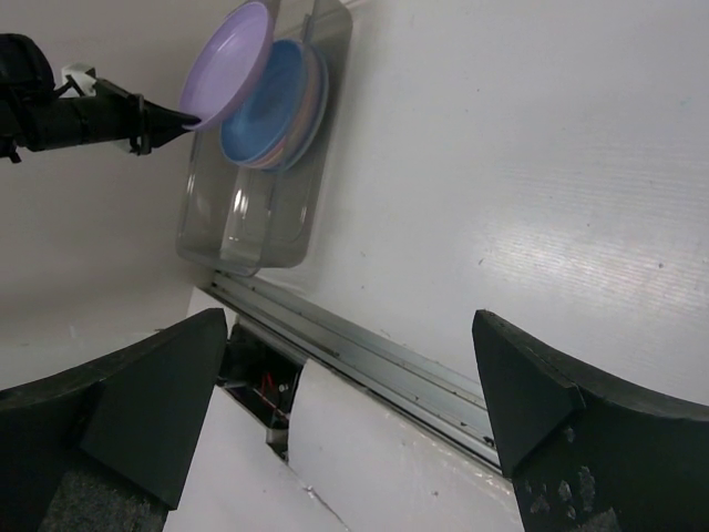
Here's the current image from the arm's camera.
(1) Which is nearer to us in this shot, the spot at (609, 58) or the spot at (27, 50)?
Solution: the spot at (609, 58)
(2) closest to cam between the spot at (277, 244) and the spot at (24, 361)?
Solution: the spot at (277, 244)
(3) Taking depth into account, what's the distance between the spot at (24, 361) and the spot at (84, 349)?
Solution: 8.4cm
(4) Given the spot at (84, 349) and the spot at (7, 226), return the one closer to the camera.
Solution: the spot at (7, 226)
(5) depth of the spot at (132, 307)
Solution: 79.9cm
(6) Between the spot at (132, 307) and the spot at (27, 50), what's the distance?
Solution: 46.2cm
